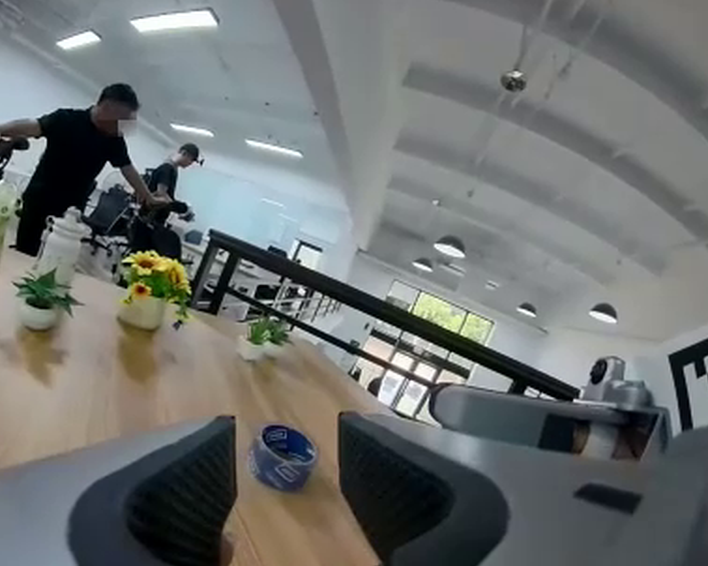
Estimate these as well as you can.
What distance separates point (289, 267) from point (255, 357), in cm?
58.9 centimeters.

What distance separates point (321, 435) from point (72, 113), in cm?
191.2 centimeters.

What distance separates point (85, 373) from point (484, 148), in cm?
460.9 centimeters.

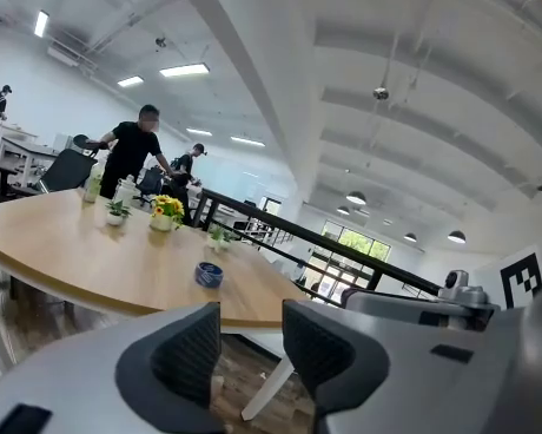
What distance separates point (136, 201) from point (189, 234), in cm?
387.0 centimeters.

What distance separates point (220, 133) from point (367, 103), in cm?
464.5 centimeters.

What distance separates point (251, 313) from point (230, 98), in cm?
463.0 centimeters.

